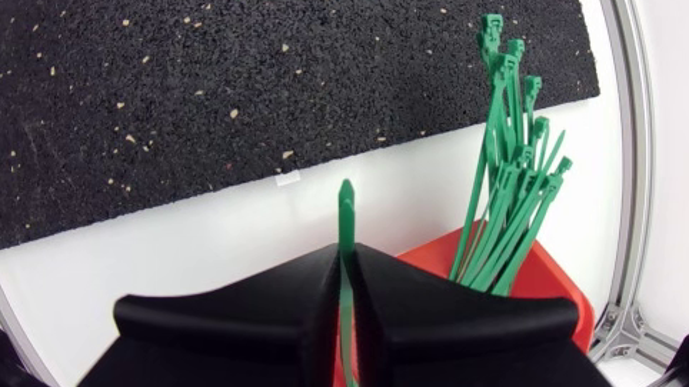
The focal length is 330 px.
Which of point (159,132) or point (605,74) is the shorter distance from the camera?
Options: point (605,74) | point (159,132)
point (159,132)
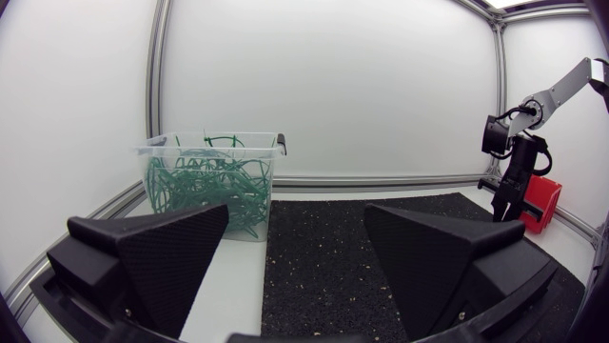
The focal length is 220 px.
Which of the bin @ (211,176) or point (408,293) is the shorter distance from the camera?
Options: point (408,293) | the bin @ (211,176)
point (408,293)
